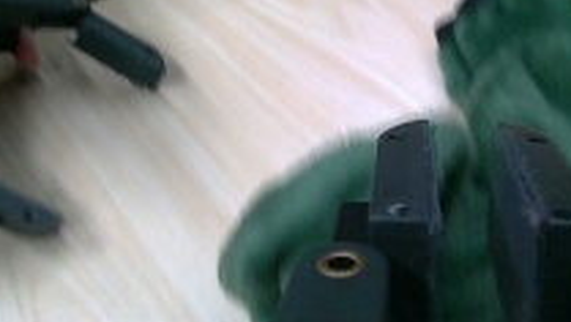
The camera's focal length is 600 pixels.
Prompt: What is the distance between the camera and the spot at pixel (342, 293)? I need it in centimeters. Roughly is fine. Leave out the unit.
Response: 7

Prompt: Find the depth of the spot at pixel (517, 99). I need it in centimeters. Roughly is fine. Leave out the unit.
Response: 20

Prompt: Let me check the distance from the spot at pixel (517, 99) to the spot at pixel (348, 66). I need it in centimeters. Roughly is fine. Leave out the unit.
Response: 10

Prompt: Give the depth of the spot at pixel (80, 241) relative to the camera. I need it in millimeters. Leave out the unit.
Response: 259

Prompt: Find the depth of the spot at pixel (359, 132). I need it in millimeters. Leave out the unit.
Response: 254

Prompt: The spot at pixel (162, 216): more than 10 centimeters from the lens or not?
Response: Yep.

